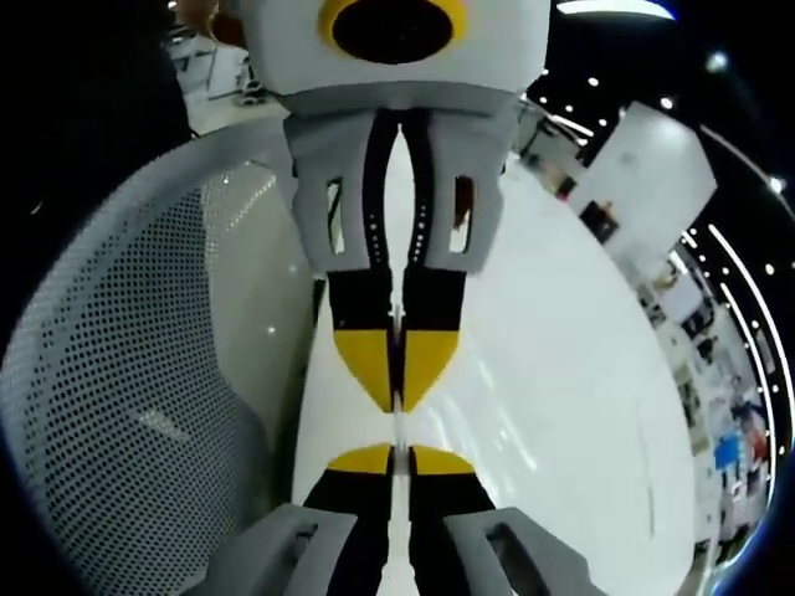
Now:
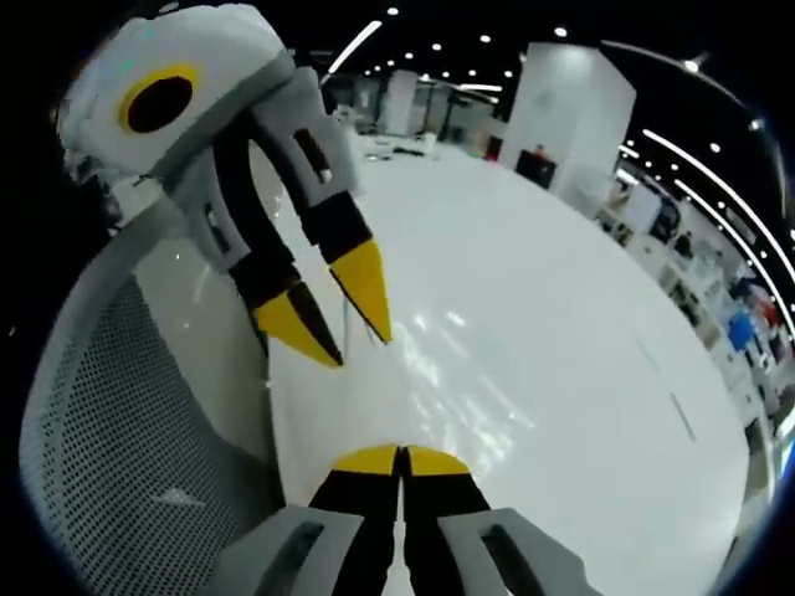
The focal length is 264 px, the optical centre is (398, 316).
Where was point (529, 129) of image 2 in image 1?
[605, 183]
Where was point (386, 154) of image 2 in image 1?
hidden
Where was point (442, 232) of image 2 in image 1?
[504, 257]
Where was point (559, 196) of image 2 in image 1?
[611, 257]
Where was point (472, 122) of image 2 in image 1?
[552, 154]
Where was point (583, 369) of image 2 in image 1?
[584, 433]
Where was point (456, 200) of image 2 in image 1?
[522, 229]
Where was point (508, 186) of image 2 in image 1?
[570, 232]
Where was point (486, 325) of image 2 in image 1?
[518, 363]
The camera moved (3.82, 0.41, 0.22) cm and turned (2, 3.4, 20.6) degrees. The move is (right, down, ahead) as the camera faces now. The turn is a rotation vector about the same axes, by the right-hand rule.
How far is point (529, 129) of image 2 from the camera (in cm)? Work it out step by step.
Match in image 1: (605, 183)
Lens distortion: too large to triangulate
Estimated depth ≈ 191.4 cm
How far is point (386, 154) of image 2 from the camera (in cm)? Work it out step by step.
Match in image 1: hidden, so can't triangulate
Estimated depth ≈ 87.9 cm
